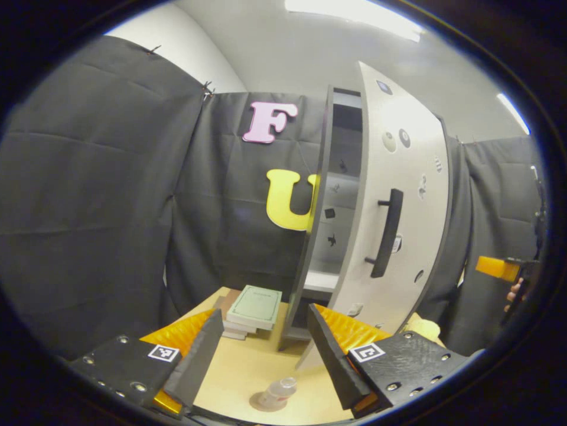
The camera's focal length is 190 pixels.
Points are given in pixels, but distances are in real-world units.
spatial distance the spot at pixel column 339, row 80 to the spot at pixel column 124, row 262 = 2924 mm
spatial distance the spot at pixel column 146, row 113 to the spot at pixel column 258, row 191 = 802 mm
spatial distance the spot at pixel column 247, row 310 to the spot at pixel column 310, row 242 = 413 mm
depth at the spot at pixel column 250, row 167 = 990 mm
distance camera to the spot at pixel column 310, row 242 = 472 mm
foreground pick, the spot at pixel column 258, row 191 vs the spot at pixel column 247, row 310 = the spot at pixel column 247, row 310
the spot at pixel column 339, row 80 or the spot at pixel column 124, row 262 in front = the spot at pixel column 124, row 262
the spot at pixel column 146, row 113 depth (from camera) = 656 mm
